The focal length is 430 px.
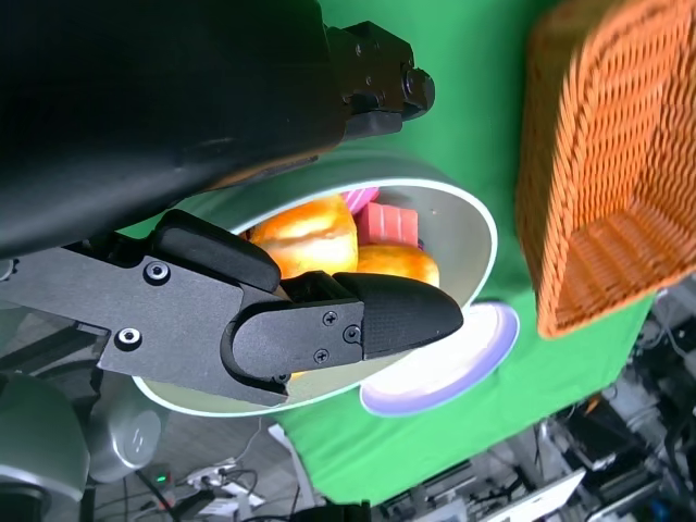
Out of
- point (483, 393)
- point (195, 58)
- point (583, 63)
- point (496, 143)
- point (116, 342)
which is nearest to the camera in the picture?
point (195, 58)

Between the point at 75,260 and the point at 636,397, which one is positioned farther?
the point at 636,397

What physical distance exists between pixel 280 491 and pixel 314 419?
226.9 centimetres

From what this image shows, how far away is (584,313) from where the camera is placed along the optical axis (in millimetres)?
395

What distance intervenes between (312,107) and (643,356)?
220.3cm

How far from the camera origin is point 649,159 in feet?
1.237

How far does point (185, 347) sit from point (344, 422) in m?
0.478

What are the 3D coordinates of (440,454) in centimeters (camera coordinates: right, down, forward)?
(15.3, 34.5, 76.5)

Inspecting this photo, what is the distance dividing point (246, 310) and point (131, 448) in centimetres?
46.1

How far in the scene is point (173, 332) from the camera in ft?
0.337

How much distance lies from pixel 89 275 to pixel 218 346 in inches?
1.33

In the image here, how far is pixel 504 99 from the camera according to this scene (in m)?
0.293

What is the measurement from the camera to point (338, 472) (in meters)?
0.655

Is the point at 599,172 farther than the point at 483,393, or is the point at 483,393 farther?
the point at 483,393

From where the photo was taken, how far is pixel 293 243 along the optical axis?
198 millimetres

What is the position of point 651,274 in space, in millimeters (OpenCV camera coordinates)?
(280, 12, 399)

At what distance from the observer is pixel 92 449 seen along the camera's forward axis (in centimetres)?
43.9

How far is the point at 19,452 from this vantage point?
0.352 metres

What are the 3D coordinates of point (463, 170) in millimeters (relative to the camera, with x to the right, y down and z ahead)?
(82, -70, 326)

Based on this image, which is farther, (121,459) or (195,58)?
(121,459)

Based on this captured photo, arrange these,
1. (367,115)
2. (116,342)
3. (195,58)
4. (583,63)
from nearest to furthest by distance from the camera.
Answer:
1. (195,58)
2. (116,342)
3. (367,115)
4. (583,63)

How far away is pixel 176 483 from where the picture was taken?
6.513 feet

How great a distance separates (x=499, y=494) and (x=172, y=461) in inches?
116.21
